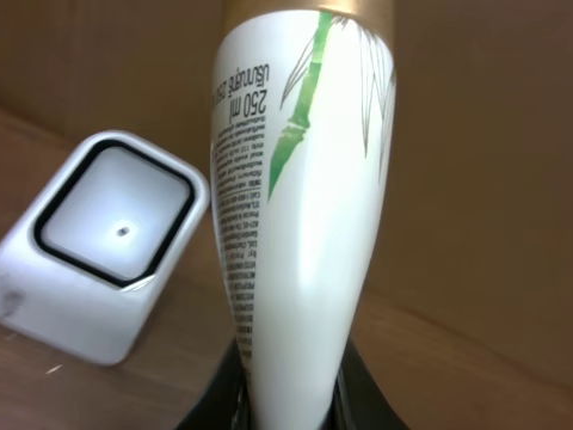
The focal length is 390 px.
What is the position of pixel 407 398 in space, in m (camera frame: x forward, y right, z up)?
(0.342, 0.108, -0.163)

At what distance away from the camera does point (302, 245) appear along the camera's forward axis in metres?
0.071

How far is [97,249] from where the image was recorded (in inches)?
9.03

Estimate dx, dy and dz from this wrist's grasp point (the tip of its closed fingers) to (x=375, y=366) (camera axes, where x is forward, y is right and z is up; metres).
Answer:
(0.253, 0.079, -0.102)

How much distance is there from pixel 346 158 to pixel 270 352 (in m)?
0.039

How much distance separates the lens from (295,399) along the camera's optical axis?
2.69 inches

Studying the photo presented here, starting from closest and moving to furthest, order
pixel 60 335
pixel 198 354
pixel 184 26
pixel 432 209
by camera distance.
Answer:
pixel 60 335, pixel 184 26, pixel 198 354, pixel 432 209

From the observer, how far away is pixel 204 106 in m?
0.300

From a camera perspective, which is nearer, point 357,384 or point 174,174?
point 357,384

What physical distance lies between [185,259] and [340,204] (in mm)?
277

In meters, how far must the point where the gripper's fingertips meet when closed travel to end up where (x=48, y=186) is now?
0.206

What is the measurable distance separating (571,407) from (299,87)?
1.735 feet

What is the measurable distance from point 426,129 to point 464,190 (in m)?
0.063

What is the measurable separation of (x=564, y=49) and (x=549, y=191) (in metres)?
0.107

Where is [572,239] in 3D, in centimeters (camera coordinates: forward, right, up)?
(30.9, 23.2, -2.0)

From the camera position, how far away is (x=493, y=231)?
1.049ft

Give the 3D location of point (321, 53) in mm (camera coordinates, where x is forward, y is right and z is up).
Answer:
(74, 7, 31)

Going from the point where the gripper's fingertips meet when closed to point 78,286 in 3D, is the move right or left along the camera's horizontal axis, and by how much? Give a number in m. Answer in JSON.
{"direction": "left", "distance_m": 0.119}

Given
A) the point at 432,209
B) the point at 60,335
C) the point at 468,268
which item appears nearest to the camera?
the point at 60,335

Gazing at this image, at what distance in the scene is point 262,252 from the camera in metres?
0.072

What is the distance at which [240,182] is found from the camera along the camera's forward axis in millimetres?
75

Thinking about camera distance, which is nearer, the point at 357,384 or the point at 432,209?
the point at 357,384

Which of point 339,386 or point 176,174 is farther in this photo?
point 176,174

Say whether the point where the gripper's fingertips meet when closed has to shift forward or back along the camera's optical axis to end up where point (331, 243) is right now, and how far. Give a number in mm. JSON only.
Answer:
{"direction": "back", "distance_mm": 22}

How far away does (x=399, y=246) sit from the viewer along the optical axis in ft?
1.168

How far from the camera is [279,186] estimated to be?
0.236 ft

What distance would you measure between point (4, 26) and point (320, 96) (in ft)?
1.080
